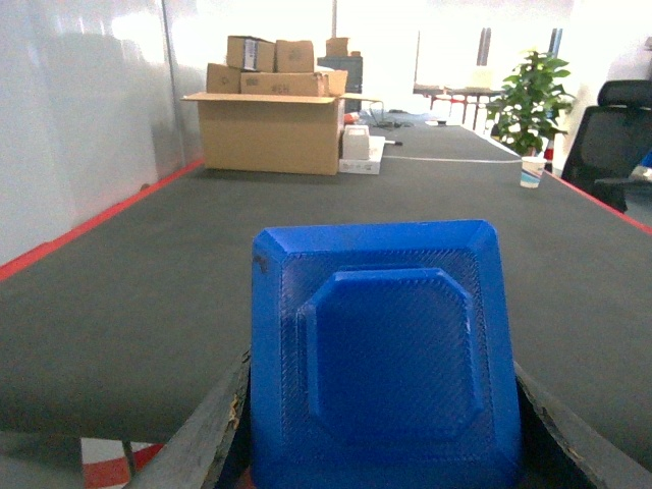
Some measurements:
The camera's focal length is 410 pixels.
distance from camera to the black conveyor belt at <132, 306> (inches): 24.7
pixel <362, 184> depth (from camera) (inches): 50.6
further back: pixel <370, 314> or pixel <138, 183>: pixel <138, 183>
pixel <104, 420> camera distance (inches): 18.1
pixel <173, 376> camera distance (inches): 19.5
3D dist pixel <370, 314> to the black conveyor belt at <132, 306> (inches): 25.5
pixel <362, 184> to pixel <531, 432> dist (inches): 48.9
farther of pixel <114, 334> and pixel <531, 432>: pixel <114, 334>
